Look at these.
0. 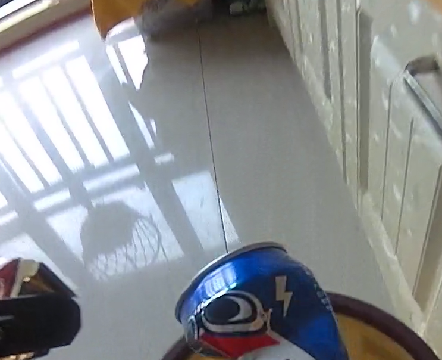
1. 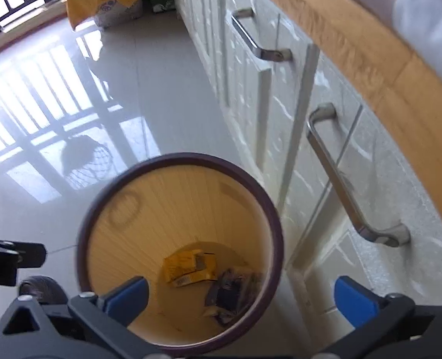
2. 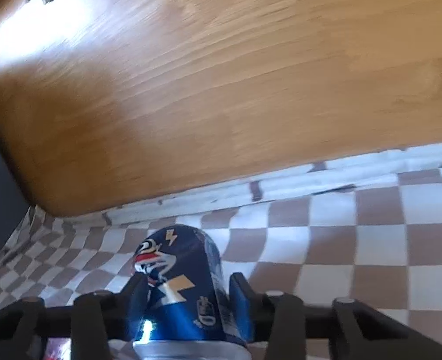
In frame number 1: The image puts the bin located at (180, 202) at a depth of 17.2in.
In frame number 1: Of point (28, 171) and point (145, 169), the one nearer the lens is point (145, 169).
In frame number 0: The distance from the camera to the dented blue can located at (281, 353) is 4.7in.
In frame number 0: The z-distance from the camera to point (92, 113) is 44.1in.
